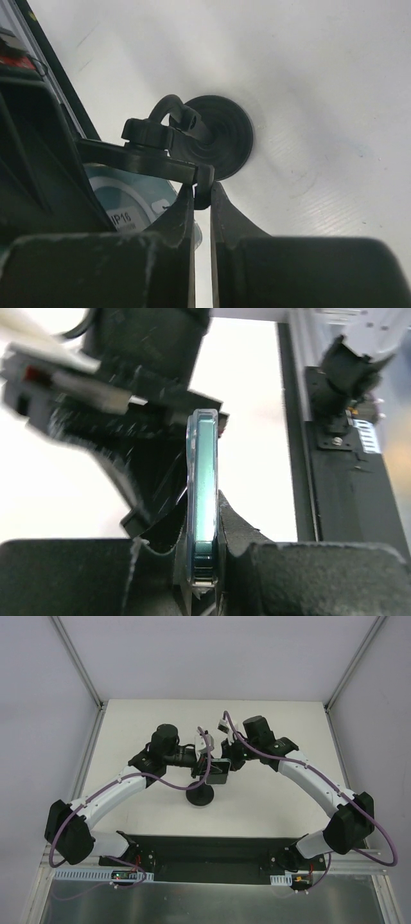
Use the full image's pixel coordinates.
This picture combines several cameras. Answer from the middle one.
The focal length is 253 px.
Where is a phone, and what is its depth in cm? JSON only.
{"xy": [202, 456], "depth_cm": 10.7}
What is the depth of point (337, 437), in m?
0.454
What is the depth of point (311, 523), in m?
0.395
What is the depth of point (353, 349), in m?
0.354
